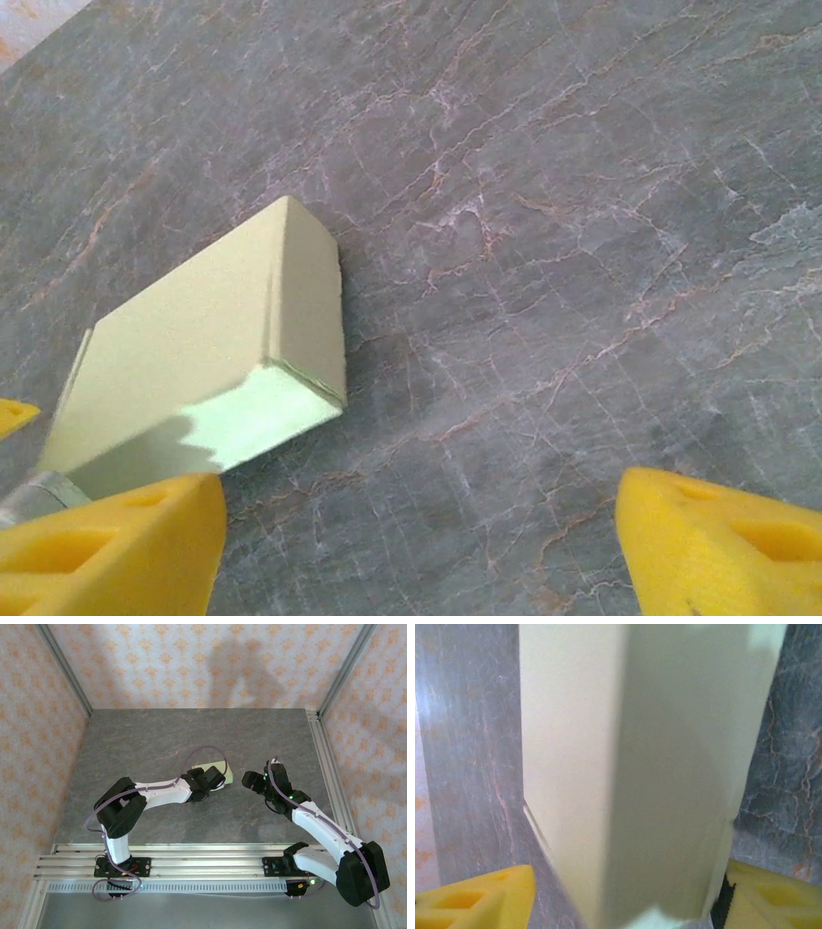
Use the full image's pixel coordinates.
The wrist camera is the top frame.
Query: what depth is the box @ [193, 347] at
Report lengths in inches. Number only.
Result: 8
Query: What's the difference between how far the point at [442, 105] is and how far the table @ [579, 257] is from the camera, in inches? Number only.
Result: 2
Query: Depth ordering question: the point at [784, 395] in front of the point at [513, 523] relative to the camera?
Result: yes
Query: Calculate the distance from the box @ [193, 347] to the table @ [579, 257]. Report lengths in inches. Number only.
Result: 6
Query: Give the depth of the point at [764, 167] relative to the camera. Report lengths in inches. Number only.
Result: 7
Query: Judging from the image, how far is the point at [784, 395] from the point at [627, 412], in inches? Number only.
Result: 2
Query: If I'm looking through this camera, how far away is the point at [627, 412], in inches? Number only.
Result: 7
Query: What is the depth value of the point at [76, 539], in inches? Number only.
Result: 3
